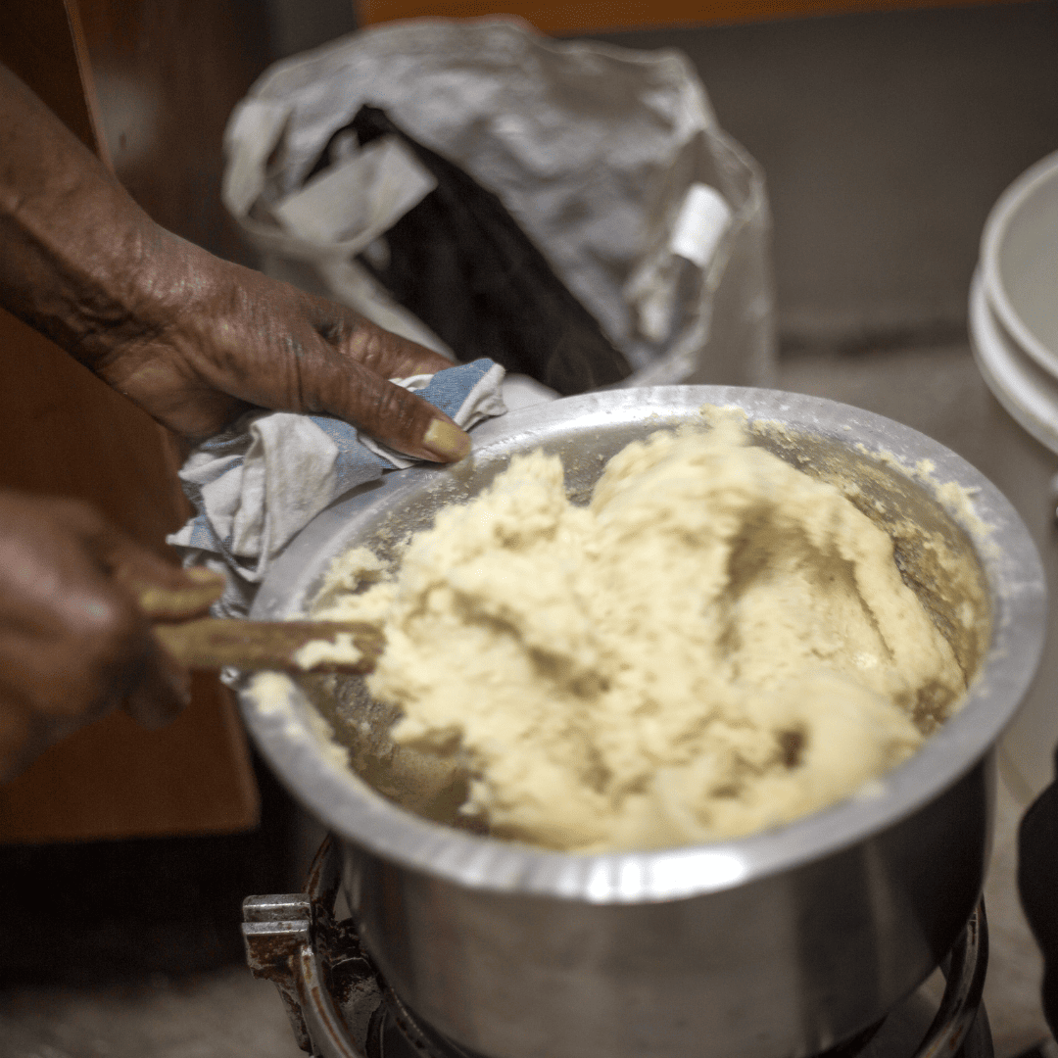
length estimate for the wide metal pot rim at 672,862: 0.285m
range to the ugali dough at 653,648: 0.615m
nearer item, the wide metal pot rim at 672,862 vs the folded dish towel: the wide metal pot rim
the wooden stirring stick at 253,636 distance from lens: 0.583m
physical length of the ugali dough at 653,648: 0.265m
